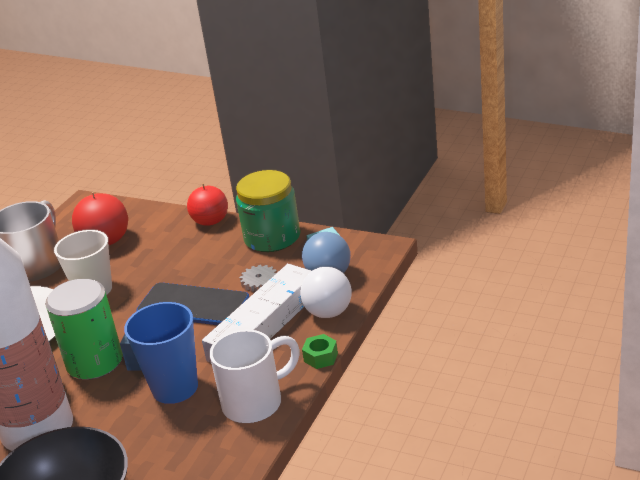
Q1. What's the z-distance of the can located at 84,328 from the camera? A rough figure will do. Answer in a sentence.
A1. It's 4 feet away.

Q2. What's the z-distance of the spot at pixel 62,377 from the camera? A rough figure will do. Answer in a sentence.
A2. It's 4 feet away.

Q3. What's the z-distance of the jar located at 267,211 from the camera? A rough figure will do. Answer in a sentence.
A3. It's 5 feet away.

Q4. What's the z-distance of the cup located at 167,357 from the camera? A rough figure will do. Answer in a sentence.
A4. It's 4 feet away.

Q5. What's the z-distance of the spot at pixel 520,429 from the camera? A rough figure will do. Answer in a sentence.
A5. It's 7 feet away.

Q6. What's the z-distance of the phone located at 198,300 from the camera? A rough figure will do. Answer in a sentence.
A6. It's 5 feet away.

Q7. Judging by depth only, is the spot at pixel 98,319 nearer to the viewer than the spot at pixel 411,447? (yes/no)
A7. yes

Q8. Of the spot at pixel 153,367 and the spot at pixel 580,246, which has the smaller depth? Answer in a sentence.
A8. The spot at pixel 153,367 is closest.

